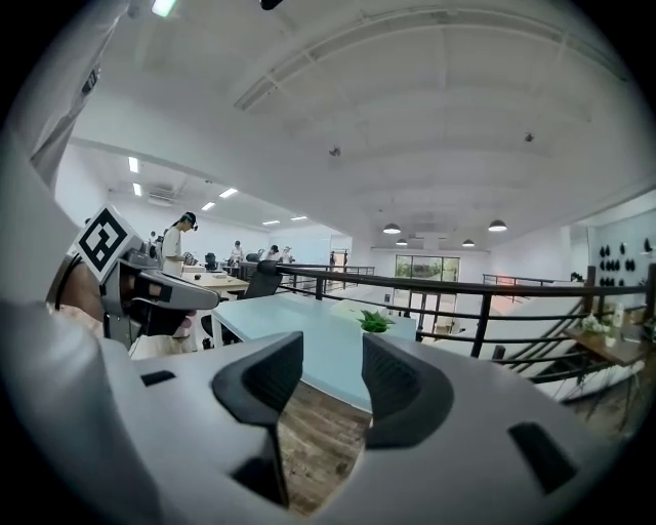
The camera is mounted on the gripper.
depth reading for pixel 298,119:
7 ft.
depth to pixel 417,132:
7 ft.
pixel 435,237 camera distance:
20 ft.
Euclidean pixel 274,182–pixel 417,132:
10 ft.
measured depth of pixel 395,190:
15 ft.
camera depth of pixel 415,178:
12 ft.
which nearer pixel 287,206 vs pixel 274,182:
Pixel 274,182.
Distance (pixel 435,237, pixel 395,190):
10 ft.
